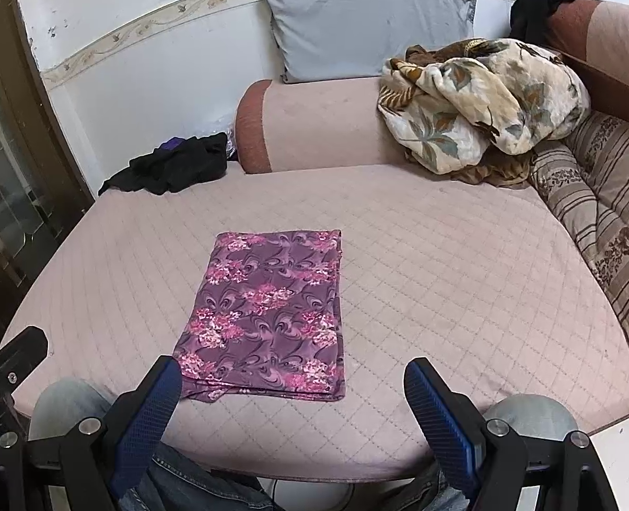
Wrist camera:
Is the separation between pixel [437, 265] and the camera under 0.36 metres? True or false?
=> false
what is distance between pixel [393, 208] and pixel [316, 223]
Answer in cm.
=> 16.1 centimetres
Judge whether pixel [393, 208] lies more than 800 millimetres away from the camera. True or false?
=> false
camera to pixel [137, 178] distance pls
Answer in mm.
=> 880 millimetres
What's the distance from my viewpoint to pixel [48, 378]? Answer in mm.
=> 396 millimetres
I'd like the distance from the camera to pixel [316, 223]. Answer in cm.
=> 63.6 centimetres
